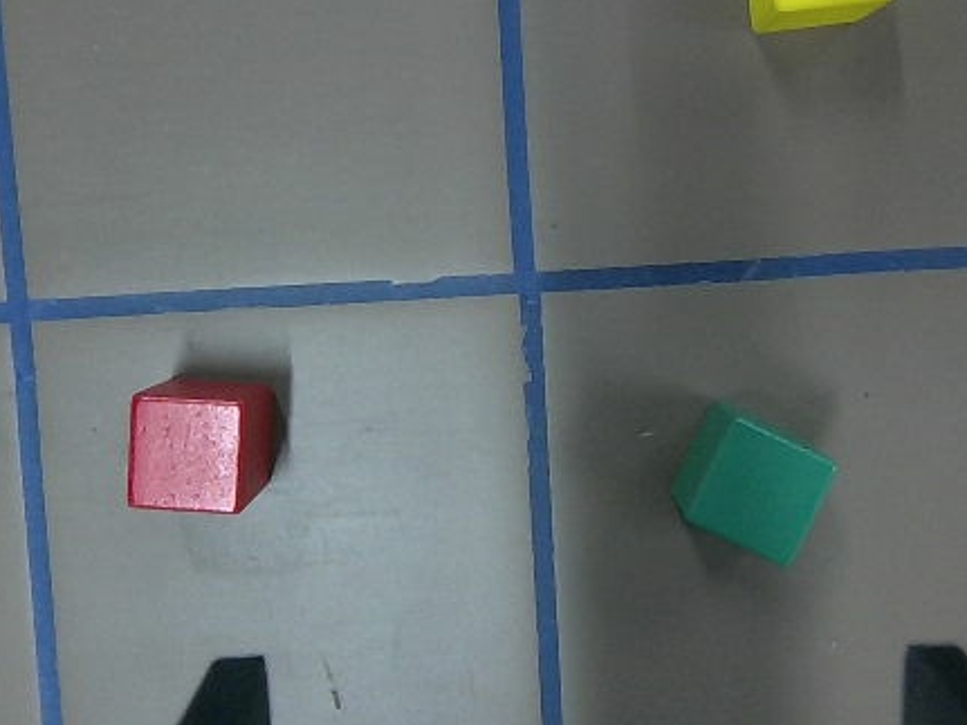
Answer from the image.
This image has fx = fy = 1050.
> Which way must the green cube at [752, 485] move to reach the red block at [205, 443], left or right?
Left.
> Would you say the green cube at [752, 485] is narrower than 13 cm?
Yes.
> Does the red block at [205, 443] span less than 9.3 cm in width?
Yes.
